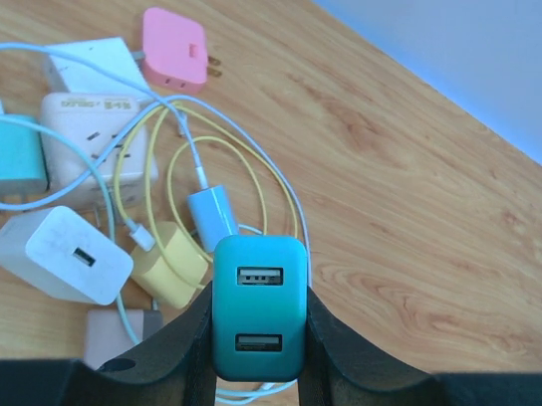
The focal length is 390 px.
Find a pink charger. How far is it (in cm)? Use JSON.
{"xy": [174, 60], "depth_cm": 31.7}
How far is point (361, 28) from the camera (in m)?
0.493
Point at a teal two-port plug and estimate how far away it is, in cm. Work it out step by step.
Pixel: (257, 298)
Edge pixels: (257, 381), (261, 236)
Size in pixels = sqrt((261 - 257)^2 + (381 - 236)^2) = 145 px
Physical size ≈ 3.9 cm
Depth = focal length * physical size / size in pixels = 390 * 3.9 / 145 = 10.5 cm
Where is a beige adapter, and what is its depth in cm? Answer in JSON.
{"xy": [101, 133], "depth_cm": 22.4}
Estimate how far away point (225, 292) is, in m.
0.103
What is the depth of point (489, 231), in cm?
52.8
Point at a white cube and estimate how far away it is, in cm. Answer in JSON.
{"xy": [62, 257], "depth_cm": 19.0}
